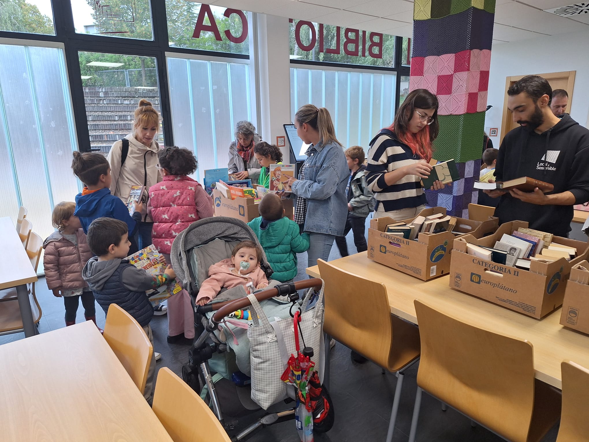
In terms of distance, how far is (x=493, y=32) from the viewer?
632cm

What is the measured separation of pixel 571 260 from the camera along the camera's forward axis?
60.4 inches

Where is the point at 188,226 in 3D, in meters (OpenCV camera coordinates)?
(-0.66, 0.03, 2.39)

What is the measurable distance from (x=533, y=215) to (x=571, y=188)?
0.23 m

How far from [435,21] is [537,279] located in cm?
255

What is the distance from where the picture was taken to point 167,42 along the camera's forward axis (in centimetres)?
472

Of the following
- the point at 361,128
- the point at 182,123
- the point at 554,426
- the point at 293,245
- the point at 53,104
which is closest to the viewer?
the point at 554,426

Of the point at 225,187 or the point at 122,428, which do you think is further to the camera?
the point at 225,187

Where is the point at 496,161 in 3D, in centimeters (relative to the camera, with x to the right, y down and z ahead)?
(128, -37, 244)

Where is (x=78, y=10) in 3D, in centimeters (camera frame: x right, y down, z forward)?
(-230, -224, 409)

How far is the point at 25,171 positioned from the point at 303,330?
3926mm

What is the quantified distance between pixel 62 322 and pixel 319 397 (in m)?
2.49

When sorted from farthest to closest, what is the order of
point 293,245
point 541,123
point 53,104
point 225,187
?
point 53,104 → point 225,187 → point 293,245 → point 541,123

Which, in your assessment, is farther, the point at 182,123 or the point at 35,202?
the point at 182,123

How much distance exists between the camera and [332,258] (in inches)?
180

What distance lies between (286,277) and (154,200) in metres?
1.05

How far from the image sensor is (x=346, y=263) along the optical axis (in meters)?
2.14

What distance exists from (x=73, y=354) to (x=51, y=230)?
140 inches

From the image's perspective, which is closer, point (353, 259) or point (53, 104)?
point (353, 259)

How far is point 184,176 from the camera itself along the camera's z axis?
2.70 meters

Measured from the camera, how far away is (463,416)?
2.07m

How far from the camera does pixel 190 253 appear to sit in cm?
224

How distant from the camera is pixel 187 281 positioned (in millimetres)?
2094
